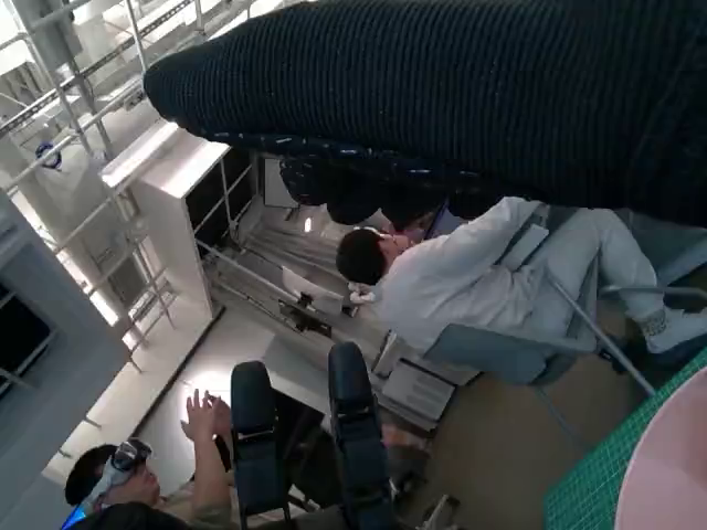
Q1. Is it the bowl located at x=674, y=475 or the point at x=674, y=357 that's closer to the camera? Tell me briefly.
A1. The bowl located at x=674, y=475 is closest.

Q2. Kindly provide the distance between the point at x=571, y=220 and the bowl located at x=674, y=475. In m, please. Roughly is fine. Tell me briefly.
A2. I'd say 1.3 m.

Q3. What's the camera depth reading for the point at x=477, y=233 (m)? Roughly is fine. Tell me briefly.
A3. About 1.3 m.

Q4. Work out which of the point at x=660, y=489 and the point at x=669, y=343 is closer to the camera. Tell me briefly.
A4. The nearer one is the point at x=660, y=489.

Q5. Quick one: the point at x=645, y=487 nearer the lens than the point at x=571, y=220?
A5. yes

